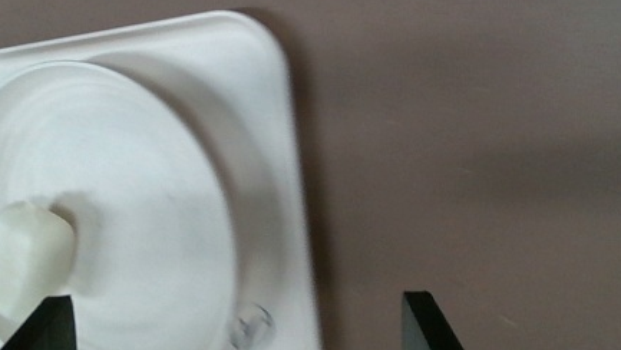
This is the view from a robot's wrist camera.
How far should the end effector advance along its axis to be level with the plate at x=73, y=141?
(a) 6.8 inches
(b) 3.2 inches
a
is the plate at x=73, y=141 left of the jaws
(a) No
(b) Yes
b
